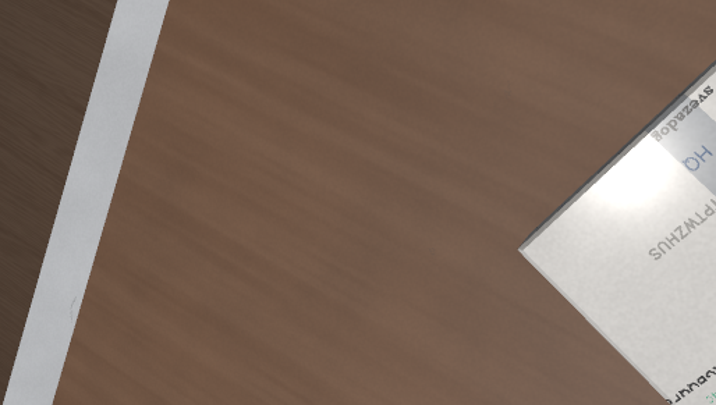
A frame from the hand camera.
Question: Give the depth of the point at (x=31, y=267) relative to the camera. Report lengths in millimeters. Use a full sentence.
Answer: The distance from the camera to the point at (x=31, y=267) is 1324 mm.

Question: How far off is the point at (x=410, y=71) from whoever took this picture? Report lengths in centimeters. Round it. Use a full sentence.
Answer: The point at (x=410, y=71) sits 14 cm from the camera.

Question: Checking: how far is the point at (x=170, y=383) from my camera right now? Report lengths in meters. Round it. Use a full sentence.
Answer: Along the camera's viewing axis, the point at (x=170, y=383) is 0.17 m out.

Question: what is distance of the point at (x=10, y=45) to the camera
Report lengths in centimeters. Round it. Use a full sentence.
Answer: Looking through the camera, the point at (x=10, y=45) is about 128 cm away.

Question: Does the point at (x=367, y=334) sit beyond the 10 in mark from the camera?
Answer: no

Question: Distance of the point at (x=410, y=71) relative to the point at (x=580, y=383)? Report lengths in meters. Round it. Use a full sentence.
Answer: Measured in 3D, the distance from the point at (x=580, y=383) to the point at (x=410, y=71) is 0.08 m.

